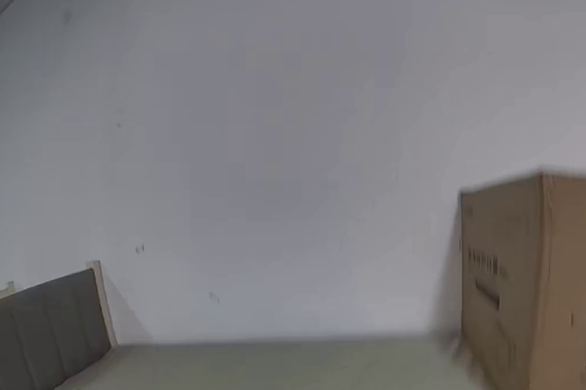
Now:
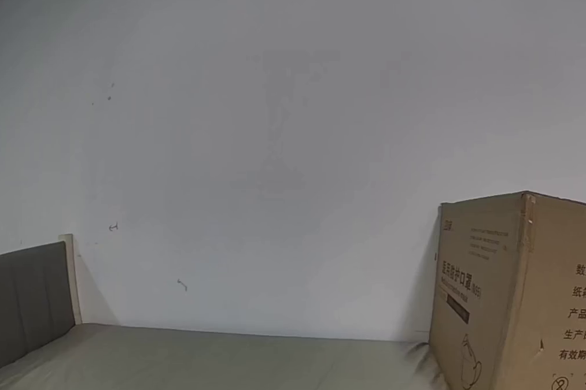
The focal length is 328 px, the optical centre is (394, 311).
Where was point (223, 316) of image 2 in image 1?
[256, 324]
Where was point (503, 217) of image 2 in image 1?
[523, 201]
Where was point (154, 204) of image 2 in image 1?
[177, 223]
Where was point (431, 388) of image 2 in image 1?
[468, 376]
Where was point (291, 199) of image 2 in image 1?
[312, 204]
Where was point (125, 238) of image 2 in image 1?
[151, 259]
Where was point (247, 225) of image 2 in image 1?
[271, 234]
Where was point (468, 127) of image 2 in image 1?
[477, 115]
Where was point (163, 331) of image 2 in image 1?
[199, 345]
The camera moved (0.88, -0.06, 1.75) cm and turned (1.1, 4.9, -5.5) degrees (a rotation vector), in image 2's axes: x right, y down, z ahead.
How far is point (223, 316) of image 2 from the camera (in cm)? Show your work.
Match in image 1: (256, 324)
Lens distortion: too large to triangulate
Depth by eye ≈ 110.2 cm
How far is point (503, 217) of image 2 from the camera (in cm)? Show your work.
Match in image 1: (523, 201)
Lens distortion: too large to triangulate
Depth by eye ≈ 58.5 cm
